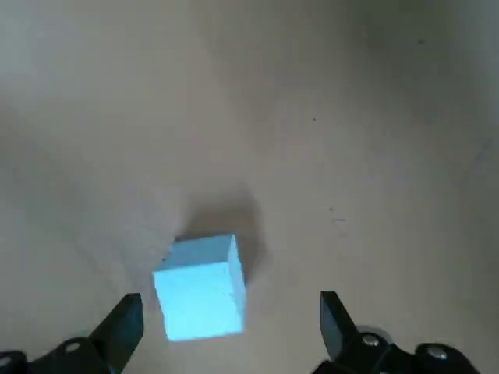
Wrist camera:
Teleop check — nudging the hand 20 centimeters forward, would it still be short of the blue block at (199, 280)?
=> no
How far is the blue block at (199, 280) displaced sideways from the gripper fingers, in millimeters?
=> 30 millimeters to the left
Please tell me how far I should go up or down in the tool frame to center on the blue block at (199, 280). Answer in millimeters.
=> 23 millimeters down
